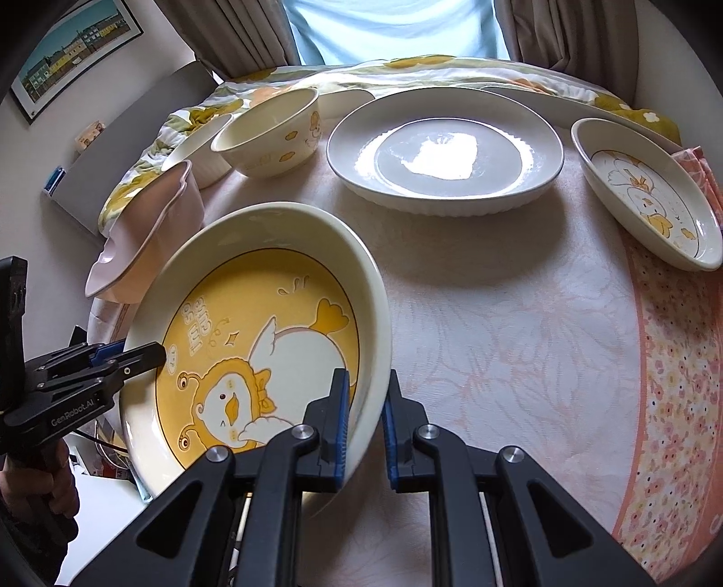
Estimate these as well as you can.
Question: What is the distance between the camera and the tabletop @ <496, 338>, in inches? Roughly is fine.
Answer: 5

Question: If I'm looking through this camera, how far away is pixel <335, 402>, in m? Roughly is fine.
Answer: 0.09

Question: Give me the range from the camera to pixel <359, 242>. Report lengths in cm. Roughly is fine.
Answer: 13

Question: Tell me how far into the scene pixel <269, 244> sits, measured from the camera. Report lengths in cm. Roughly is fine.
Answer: 17

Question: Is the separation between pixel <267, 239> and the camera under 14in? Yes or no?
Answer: yes

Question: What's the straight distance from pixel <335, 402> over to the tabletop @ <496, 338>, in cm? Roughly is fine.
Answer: 8

